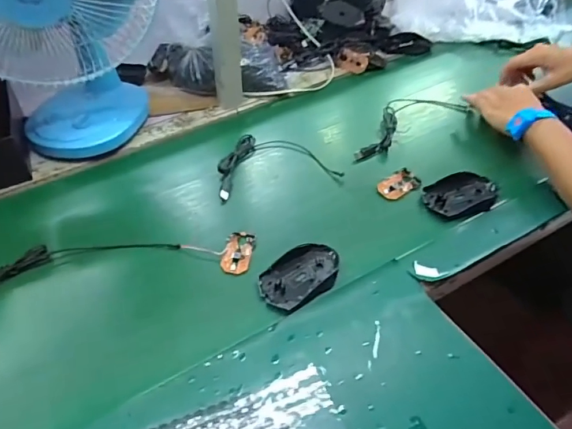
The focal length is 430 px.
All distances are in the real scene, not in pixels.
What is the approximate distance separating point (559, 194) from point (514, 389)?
1.062 ft

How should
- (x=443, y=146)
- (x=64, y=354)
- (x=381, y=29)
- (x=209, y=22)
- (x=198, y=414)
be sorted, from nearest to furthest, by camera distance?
1. (x=198, y=414)
2. (x=64, y=354)
3. (x=209, y=22)
4. (x=443, y=146)
5. (x=381, y=29)

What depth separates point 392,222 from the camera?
0.64 m

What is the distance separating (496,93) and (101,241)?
2.339 feet

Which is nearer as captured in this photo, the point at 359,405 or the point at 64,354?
the point at 359,405

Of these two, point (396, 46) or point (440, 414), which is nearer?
point (440, 414)

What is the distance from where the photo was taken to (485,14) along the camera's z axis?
101.2 cm

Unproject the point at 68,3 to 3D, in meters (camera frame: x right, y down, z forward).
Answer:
(-0.275, -0.267, 0.509)

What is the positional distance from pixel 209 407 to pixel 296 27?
31.51 inches

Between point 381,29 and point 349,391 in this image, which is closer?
point 349,391

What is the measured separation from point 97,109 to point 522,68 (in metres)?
0.77

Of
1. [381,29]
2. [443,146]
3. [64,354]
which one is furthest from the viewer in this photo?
[381,29]

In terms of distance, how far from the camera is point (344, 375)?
48.1 centimetres

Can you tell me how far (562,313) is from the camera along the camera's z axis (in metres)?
0.87

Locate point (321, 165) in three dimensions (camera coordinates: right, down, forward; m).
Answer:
(0.055, -0.082, 0.726)

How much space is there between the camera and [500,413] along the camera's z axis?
0.47 meters

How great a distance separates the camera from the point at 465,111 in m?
0.86

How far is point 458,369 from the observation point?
1.625 feet

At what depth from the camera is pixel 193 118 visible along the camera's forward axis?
79.2 cm

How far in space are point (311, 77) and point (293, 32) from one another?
16.1 cm

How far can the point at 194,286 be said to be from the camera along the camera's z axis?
0.58 meters

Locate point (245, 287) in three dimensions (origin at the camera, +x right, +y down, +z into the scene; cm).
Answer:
(-5.5, 9.3, 55.9)

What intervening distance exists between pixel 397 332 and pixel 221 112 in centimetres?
49.6
